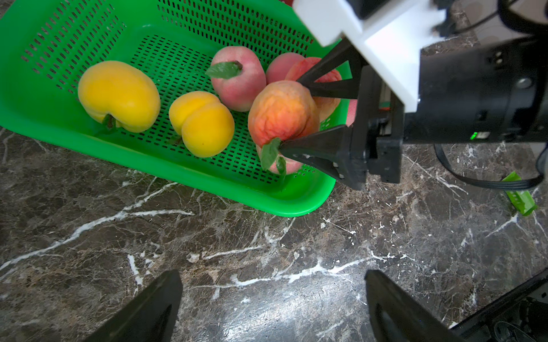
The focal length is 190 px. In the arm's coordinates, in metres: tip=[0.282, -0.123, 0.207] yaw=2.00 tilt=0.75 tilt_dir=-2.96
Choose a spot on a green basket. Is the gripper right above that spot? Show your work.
Green basket: pixel (165, 165)
Spot straight below the gripper: (242, 241)
Offset right in the picture ≈ -0.085 m
Offset up in the picture ≈ 0.078 m
Picture right, in the arm's axes = (cos(yaw), sin(yaw)) = (cos(2.00), sin(2.00)) = (-0.416, 0.909)
Picture up, in the arm's axes = (-sin(yaw), cos(yaw)) = (-0.909, -0.416)
Move = offset right × picture right + offset up × picture up = -0.085 × (-0.416, 0.909) + 0.078 × (-0.909, -0.416) = (-0.036, -0.110) m
Target = tip + move = (0.282, -0.123) + (-0.036, -0.110) = (0.246, -0.233) m
Distance to move = √((-0.036)² + (-0.110)²) = 0.116 m
Lined up (within 0.02 m)? 0.116 ≥ 0.02, so no
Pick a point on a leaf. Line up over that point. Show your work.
Leaf: pixel (224, 70)
Spot straight below the gripper: (242, 241)
Offset right in the picture ≈ -0.036 m
Offset up in the picture ≈ 0.205 m
Picture right, in the arm's axes = (cos(yaw), sin(yaw)) = (cos(2.00), sin(2.00)) = (-0.416, 0.909)
Picture up, in the arm's axes = (-sin(yaw), cos(yaw)) = (-0.909, -0.416)
Move = offset right × picture right + offset up × picture up = -0.036 × (-0.416, 0.909) + 0.205 × (-0.909, -0.416) = (-0.171, -0.118) m
Target = tip + move = (0.282, -0.123) + (-0.171, -0.118) = (0.111, -0.241) m
Distance to move = √((-0.171)² + (-0.118)²) = 0.208 m
Lined up to begin with (within 0.02 m)? 0.208 ≥ 0.02, so no
